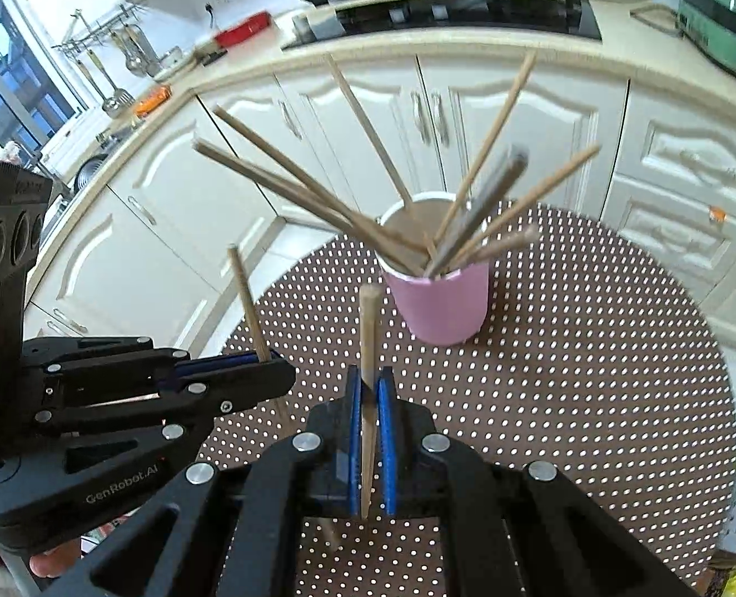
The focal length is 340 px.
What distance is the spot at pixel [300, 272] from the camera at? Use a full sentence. The camera is separated from the spot at pixel [300, 272] by 39.3 cm.
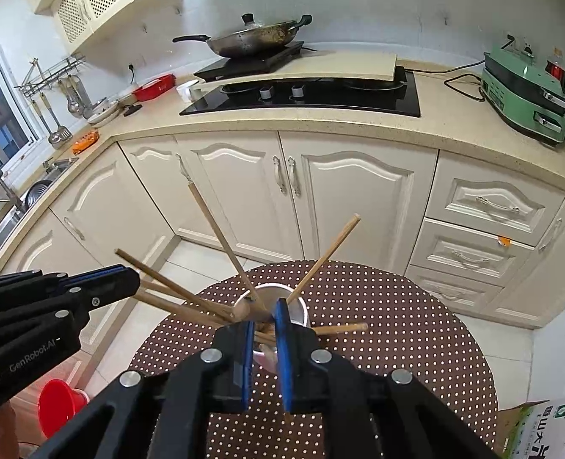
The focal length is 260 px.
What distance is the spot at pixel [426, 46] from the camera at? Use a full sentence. The camera is separated from the spot at pixel [426, 46] by 69.4 cm.
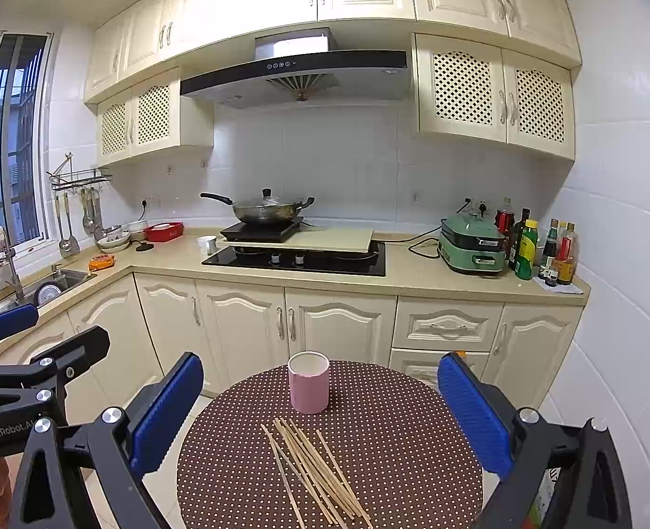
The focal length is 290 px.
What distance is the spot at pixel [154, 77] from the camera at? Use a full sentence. The camera is separated from the spot at pixel [154, 77] by 109.6 cm.
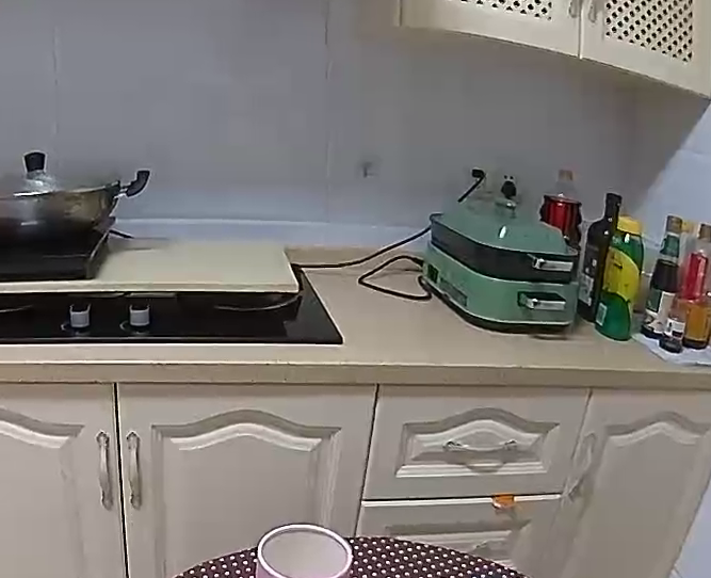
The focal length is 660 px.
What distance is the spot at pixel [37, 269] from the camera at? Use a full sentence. The camera is separated from the spot at pixel [37, 269] by 97.1 cm.
